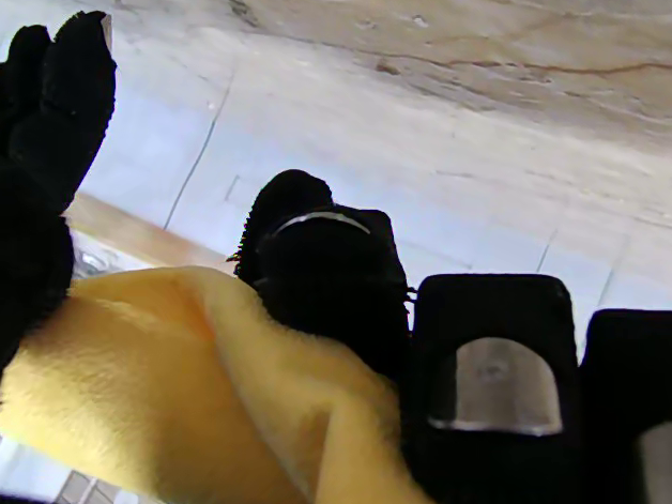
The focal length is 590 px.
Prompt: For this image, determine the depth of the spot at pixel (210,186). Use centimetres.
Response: 58.1 cm

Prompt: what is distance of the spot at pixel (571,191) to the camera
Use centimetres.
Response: 21.4 cm

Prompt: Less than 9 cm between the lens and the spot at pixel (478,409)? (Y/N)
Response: Y

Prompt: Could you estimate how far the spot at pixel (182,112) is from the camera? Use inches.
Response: 24.0 in

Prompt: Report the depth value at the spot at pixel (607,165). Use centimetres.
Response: 16.4 cm

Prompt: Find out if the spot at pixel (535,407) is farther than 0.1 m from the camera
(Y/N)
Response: N

